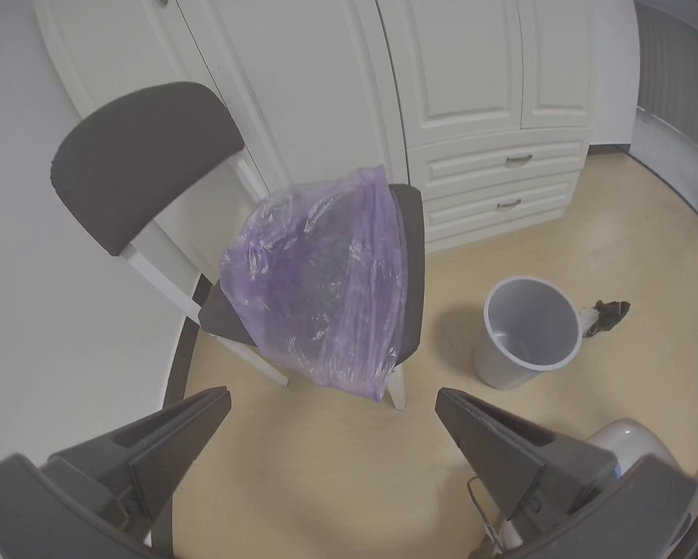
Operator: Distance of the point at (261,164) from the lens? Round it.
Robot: ~54 centimeters
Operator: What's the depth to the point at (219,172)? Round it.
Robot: ~52 centimeters
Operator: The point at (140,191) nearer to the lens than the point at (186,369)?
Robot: yes
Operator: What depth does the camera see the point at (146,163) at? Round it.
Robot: ~25 centimeters
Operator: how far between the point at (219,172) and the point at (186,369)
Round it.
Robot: ~78 centimeters
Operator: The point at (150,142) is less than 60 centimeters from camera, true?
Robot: yes
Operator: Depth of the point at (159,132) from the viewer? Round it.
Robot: ~27 centimeters
